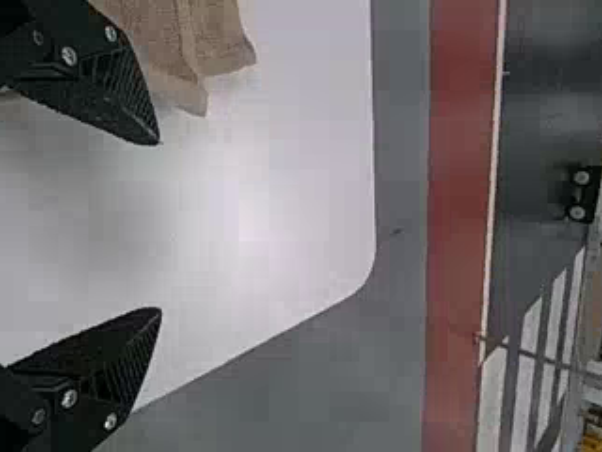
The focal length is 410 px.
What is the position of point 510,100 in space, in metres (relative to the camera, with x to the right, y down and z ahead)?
(1.446, -0.862, 2.753)

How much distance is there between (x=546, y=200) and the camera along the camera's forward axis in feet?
12.310

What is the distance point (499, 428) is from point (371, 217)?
4.222 m

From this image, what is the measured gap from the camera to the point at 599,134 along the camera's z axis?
16.671 feet

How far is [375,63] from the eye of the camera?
162.5 cm

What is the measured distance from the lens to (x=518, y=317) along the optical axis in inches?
143.78

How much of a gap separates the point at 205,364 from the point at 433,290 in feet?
7.248

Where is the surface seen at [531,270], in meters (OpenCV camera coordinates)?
(2.155, 0.414, 3.737)

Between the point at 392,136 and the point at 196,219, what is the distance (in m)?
1.627

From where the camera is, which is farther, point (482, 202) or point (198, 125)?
point (482, 202)

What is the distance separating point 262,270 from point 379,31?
156.2 centimetres

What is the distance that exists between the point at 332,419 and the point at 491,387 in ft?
7.292

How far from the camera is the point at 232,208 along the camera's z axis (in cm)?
28.5

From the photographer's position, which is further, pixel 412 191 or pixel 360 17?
pixel 412 191

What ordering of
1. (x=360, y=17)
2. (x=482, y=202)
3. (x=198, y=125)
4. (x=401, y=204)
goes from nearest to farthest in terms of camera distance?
(x=198, y=125)
(x=360, y=17)
(x=401, y=204)
(x=482, y=202)

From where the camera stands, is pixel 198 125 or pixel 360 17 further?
pixel 360 17

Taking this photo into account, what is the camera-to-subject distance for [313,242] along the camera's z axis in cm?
34.5

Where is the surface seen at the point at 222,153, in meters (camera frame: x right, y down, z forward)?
(-0.052, -0.048, 0.274)

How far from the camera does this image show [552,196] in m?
3.874

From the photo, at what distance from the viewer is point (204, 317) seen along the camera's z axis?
0.922 ft

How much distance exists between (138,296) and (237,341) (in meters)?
0.087

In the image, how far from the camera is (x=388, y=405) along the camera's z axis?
213.8 cm

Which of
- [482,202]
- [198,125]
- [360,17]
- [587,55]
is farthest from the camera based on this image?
[587,55]
